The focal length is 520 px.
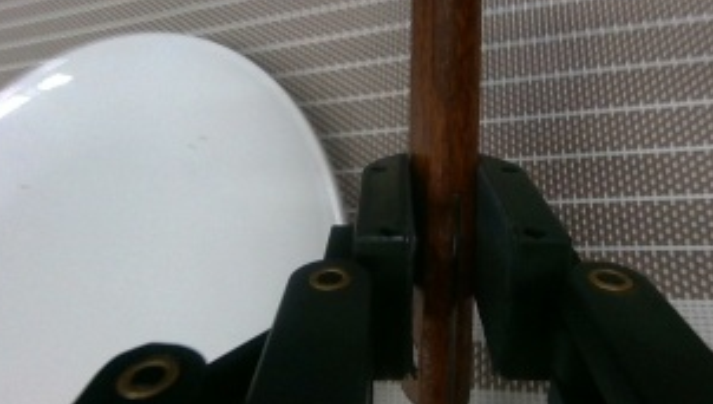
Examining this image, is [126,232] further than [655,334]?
Yes

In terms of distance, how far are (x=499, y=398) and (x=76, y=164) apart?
0.172 metres

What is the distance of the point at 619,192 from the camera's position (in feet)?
0.425

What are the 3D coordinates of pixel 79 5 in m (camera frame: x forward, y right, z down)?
(0.244, -0.130, -0.092)

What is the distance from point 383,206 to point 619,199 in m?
0.078

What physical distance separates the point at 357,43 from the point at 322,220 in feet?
0.222

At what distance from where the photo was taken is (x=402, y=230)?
77mm

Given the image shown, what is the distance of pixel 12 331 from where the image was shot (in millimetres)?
188

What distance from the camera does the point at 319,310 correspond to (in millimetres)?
66

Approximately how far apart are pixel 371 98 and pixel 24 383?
14.9 cm

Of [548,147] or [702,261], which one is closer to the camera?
[702,261]

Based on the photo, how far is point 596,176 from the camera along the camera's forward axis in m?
0.133

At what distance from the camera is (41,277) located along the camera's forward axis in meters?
0.191

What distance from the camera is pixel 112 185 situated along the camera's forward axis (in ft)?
0.628

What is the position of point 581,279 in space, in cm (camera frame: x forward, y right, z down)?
(7.0, 3.2, 1.1)

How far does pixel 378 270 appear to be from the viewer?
7.7cm

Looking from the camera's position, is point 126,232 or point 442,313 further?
point 126,232
